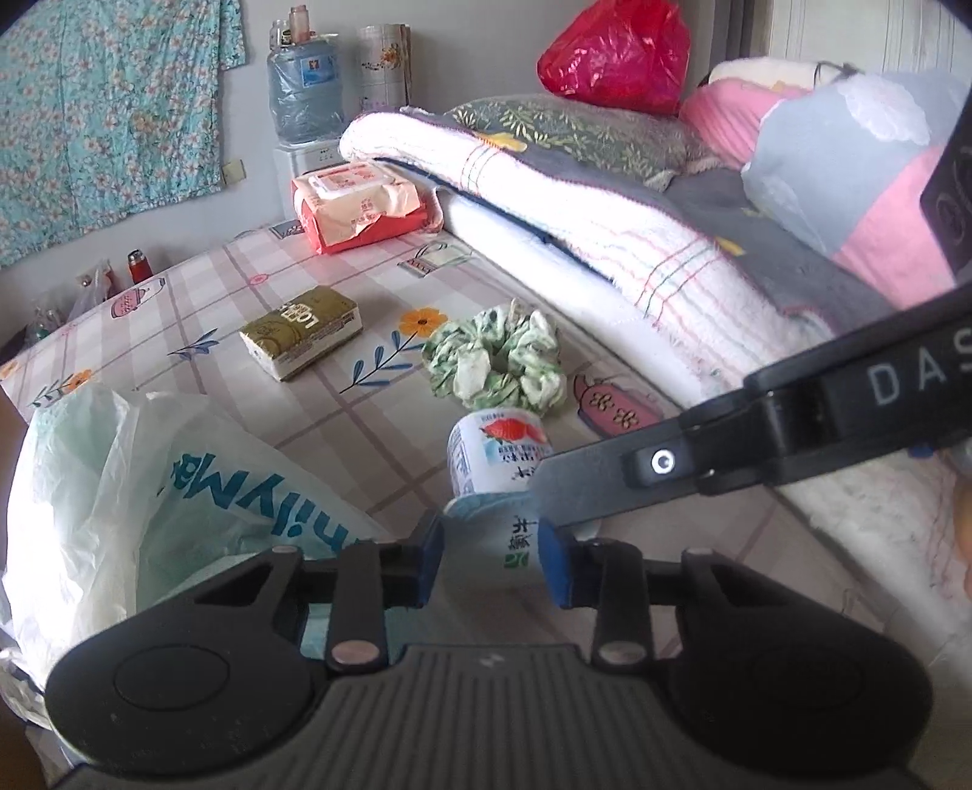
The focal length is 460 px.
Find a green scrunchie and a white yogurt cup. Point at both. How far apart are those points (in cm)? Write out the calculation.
Green scrunchie: pixel (496, 359), depth ≈ 27.0 cm
White yogurt cup: pixel (496, 453), depth ≈ 17.2 cm
Gap across the image ≈ 4.7 cm
Depth gap = 27.0 − 17.2 = 9.8 cm
Straight-line distance = √(gap across the image² + depth gap²) = √(4.7² + 9.8²) = 10.9 cm
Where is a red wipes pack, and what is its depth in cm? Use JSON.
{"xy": [359, 204], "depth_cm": 39.7}
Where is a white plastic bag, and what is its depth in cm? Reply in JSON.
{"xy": [152, 480], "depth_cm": 12.3}
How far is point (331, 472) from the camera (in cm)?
24.0
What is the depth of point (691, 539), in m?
0.208
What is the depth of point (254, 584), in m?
0.078
